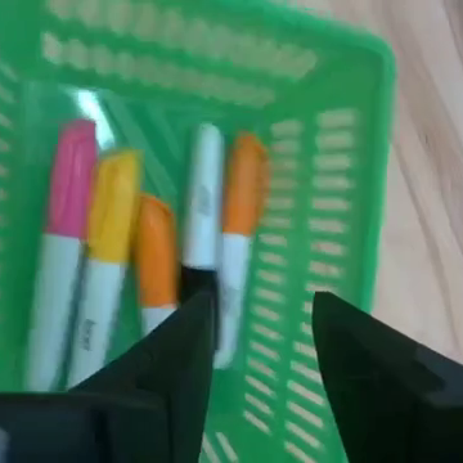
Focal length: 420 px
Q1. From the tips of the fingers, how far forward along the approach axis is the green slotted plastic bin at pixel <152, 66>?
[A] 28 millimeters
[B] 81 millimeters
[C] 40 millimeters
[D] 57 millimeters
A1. [C] 40 millimeters

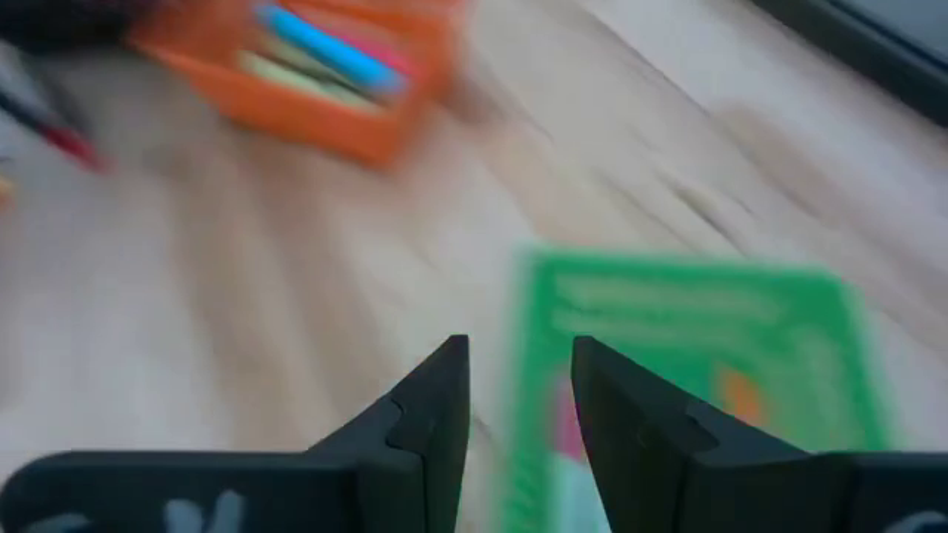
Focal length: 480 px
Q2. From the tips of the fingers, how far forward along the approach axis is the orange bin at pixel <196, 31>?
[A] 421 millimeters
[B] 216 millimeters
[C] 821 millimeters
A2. [B] 216 millimeters

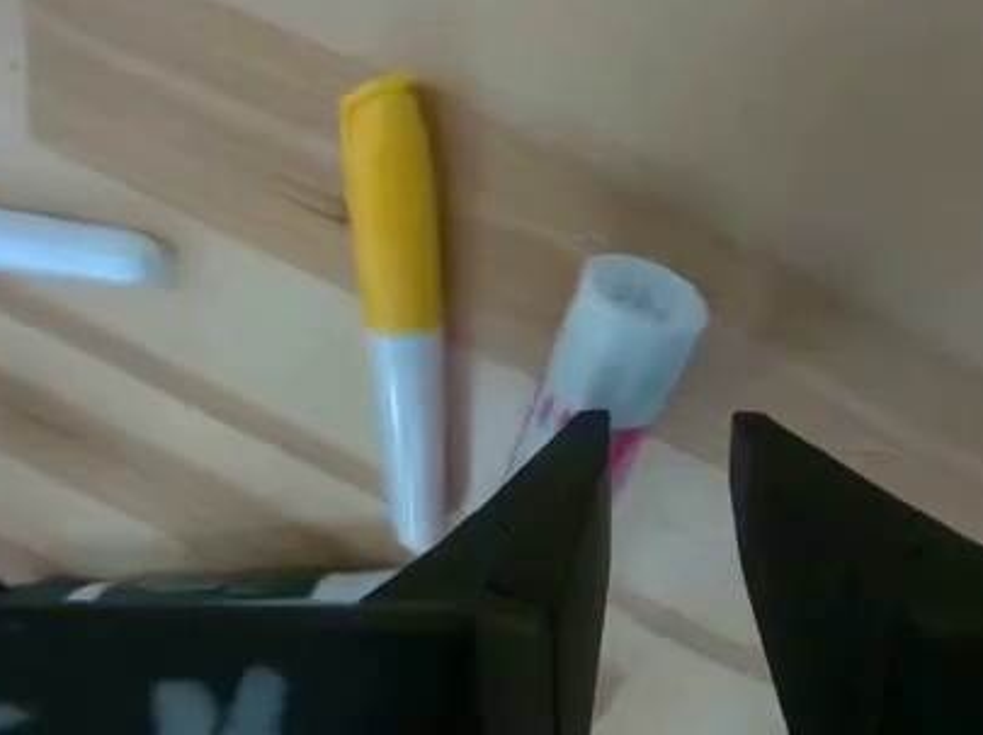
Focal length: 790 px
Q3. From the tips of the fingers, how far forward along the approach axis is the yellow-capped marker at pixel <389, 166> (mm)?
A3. 12 millimeters

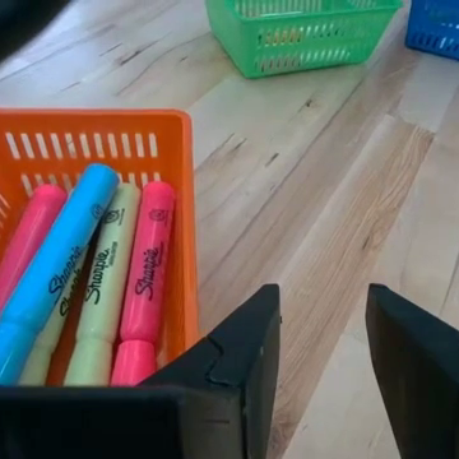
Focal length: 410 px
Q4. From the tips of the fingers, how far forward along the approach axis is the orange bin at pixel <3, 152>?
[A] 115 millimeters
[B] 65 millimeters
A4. [A] 115 millimeters

